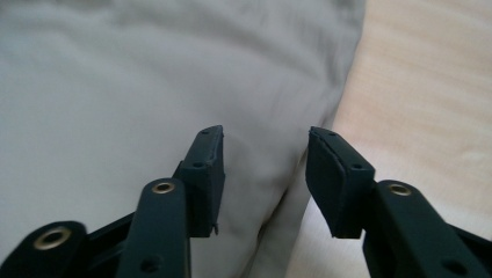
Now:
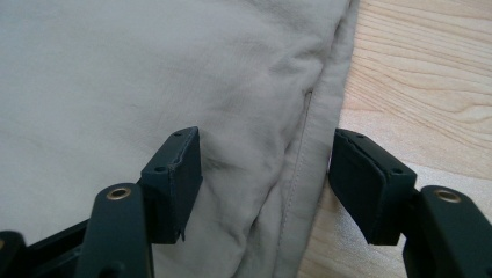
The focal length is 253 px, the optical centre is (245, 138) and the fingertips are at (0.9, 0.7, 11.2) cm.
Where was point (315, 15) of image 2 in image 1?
[329, 57]
